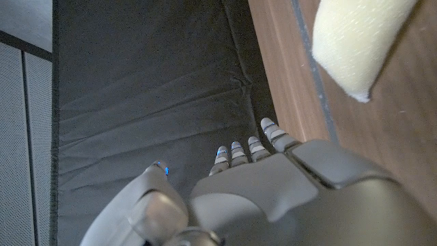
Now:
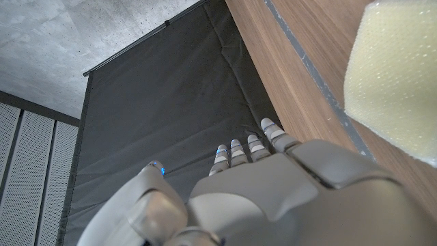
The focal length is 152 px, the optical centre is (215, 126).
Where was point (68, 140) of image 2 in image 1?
[42, 75]
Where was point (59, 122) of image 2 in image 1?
[27, 54]
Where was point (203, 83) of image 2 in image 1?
[191, 21]
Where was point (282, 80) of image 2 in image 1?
[271, 23]
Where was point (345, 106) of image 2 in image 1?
[313, 48]
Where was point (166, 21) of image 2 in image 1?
out of view
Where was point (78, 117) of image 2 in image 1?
[49, 50]
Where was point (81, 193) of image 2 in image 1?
[68, 127]
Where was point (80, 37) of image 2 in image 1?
out of view
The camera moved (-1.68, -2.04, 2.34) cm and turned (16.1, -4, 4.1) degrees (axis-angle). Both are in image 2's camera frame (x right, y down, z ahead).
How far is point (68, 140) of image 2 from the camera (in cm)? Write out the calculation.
Match in image 1: (42, 75)
Lens distortion: small
With the camera's turn undone = (42, 75) rotated by (-16.1, 4, -4.1) degrees = (69, 132)
Shift in y = 132 - 140 = -8 px, too small to triangulate
Depth by eye ~ 127.2 cm
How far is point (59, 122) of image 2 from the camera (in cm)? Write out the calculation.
Match in image 1: (27, 54)
Lens distortion: small, but non-square pixels can throw off triangulation
Depth by eye ~ 125.7 cm
